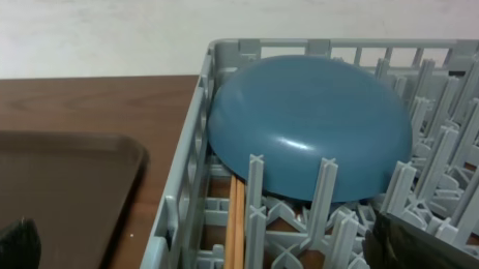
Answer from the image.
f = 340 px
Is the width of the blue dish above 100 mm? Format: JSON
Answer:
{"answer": true}
